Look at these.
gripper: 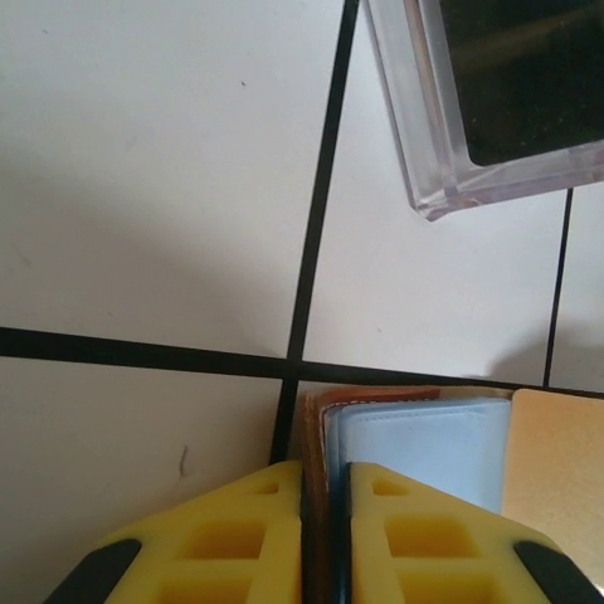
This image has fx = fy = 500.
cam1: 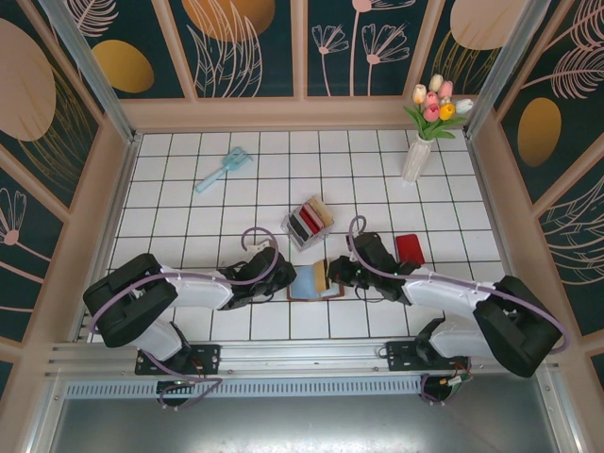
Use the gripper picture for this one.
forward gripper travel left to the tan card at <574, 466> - 29 mm
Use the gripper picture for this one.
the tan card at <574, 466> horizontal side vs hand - Right
